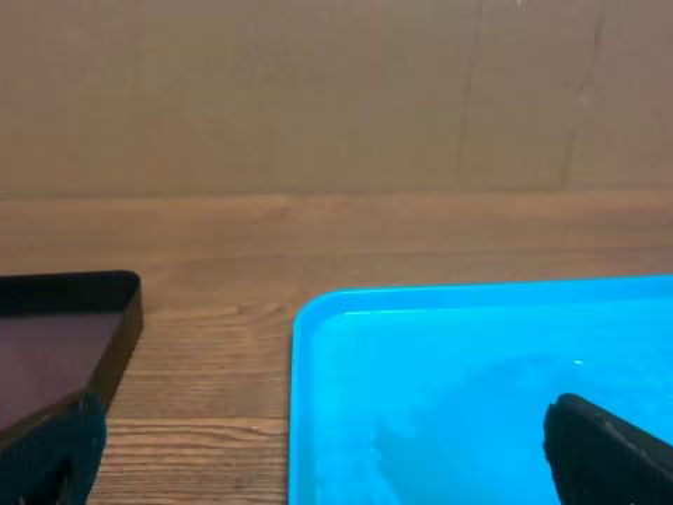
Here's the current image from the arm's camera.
point (226, 278) distance from viewpoint	442 millimetres
point (626, 335) → point (581, 176) length	314 millimetres
camera-to-point (499, 181) distance	612 millimetres
point (626, 335)-point (581, 176) closer to camera	point (626, 335)
point (240, 233) camera depth	521 millimetres
point (345, 23) range from camera	518 millimetres
Distance (point (345, 23), point (96, 135))	349 millimetres
distance from point (226, 278) to point (240, 233)	92 millimetres
